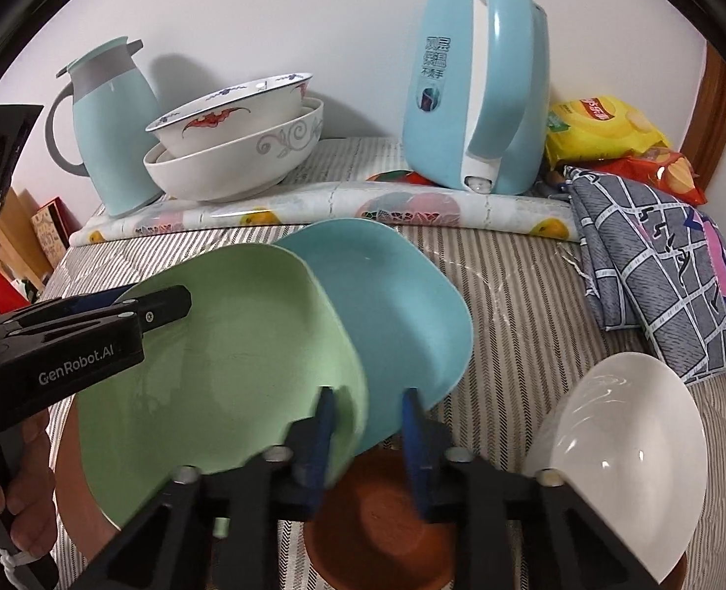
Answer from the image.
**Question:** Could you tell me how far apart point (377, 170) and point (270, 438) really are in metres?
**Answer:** Best guess: 0.27 m.

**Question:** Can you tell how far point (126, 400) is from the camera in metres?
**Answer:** The camera is 0.11 m from point (126, 400).

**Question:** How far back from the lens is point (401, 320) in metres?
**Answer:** 0.18 m, roughly.

